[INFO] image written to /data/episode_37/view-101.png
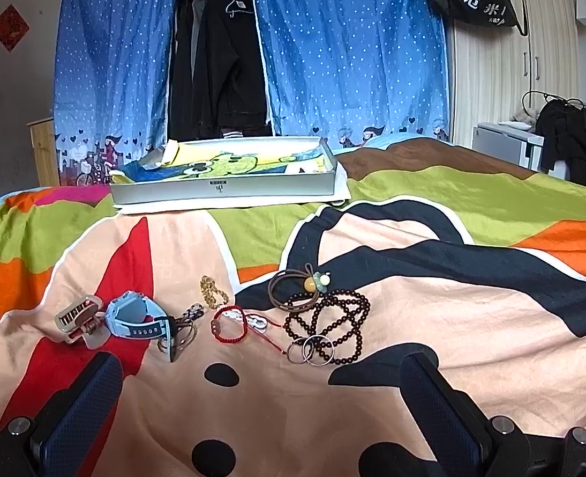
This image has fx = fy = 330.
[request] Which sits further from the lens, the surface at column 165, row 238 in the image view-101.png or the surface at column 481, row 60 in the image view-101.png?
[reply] The surface at column 481, row 60 in the image view-101.png.
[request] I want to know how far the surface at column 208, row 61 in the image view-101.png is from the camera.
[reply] Approx. 1.069 m.
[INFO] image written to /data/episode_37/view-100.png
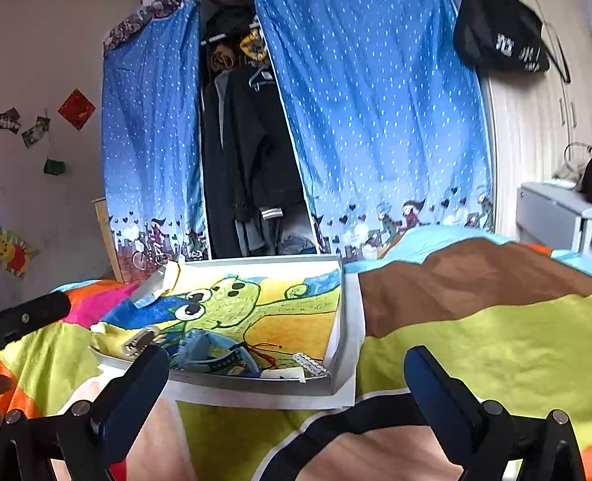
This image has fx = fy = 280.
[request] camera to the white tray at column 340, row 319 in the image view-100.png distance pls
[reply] Approx. 0.318 m.
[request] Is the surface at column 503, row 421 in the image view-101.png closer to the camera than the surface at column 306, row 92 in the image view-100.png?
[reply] Yes.
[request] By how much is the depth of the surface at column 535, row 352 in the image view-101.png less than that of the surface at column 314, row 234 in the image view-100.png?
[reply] 0.767 m.
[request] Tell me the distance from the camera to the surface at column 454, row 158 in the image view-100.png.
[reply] Approx. 0.736 m.
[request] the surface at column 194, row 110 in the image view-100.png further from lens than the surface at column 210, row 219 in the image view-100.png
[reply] No.
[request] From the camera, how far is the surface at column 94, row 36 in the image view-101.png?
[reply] Approx. 1.021 m.
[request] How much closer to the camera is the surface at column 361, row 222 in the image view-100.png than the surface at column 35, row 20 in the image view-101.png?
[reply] 0.675 m.
